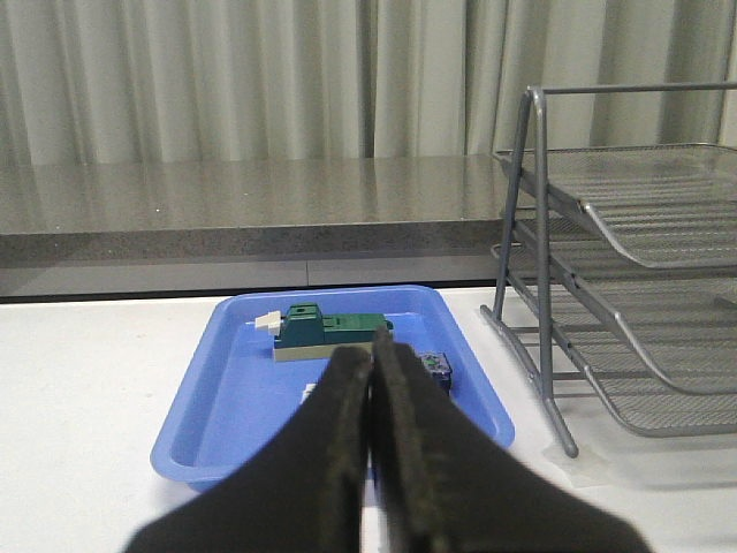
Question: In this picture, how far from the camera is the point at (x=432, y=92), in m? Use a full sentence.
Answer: From the look of it, the point at (x=432, y=92) is 1.28 metres from the camera.

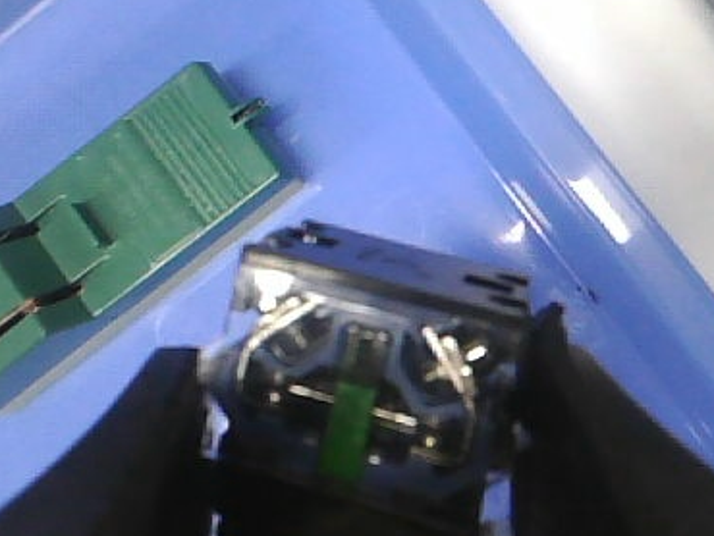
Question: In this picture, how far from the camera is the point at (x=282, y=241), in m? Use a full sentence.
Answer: From the look of it, the point at (x=282, y=241) is 0.12 metres from the camera.

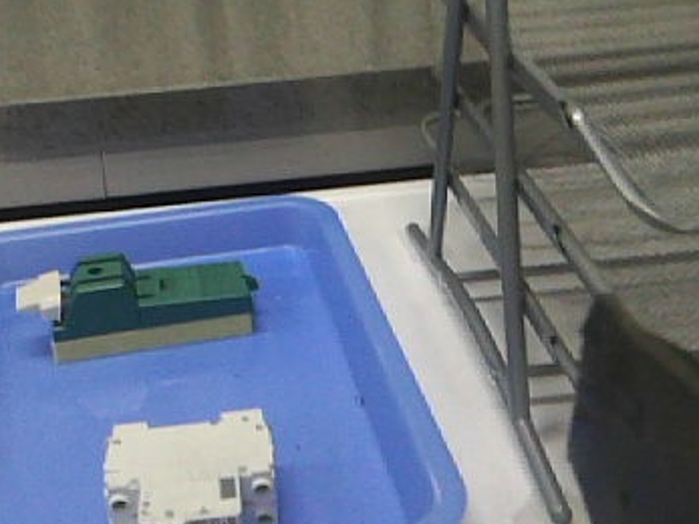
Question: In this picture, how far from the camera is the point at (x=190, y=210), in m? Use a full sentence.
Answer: From the look of it, the point at (x=190, y=210) is 0.67 metres from the camera.

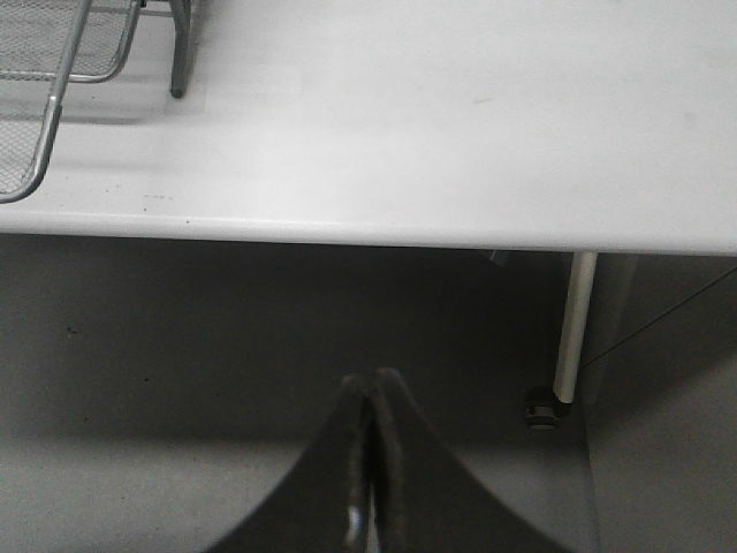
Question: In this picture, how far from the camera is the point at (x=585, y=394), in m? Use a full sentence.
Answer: From the look of it, the point at (x=585, y=394) is 1.02 metres from the camera.

